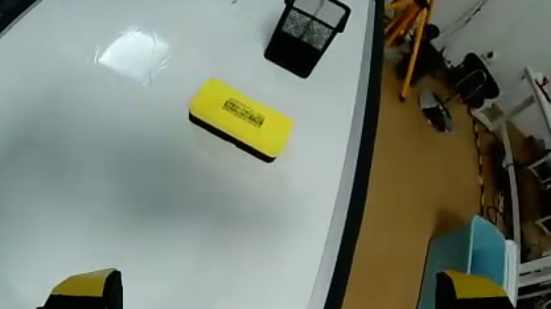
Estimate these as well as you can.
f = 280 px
<question>Output the position of the yellow eraser relative to the camera: x, y, z in cm, axes x right, y down, z forward.</question>
<answer>(-5.9, -4.8, 29.0)</answer>
